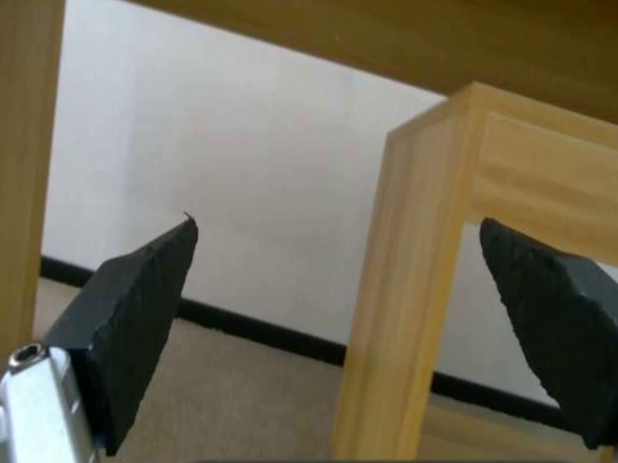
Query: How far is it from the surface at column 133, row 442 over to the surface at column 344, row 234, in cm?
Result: Around 57.0 centimeters.
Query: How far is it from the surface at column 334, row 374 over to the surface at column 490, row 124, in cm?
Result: Around 71.9 centimeters.
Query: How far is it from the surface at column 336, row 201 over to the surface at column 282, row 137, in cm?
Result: Around 18.3 centimeters.
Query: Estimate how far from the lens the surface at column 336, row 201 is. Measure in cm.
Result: Approximately 90.0 centimeters.
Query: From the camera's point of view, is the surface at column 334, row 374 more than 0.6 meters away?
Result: yes
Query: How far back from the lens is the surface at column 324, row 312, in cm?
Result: About 92.8 centimeters.
